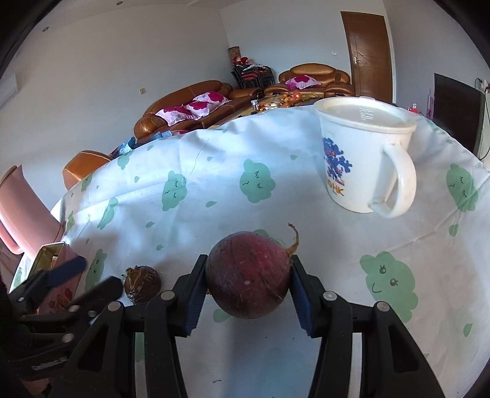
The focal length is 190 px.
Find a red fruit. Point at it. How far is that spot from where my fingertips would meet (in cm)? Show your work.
Where the fingertips would meet: pixel (248, 262), depth ≈ 12.9 cm
Red fruit: pixel (248, 275), depth ≈ 8.9 cm
Forward = object depth − fingertip depth = 8.9 − 12.9 = -4.0 cm
Right of the fingertips ≈ -0.1 cm
Down from the fingertips ≈ -0.5 cm
Distance = √(forward² + right² + down²) = √((-4.0)² + (-0.1)² + (-0.5)²) = 4.0 cm
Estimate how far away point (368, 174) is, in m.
0.128
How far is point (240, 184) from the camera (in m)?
0.240
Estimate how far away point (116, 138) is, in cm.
195.4
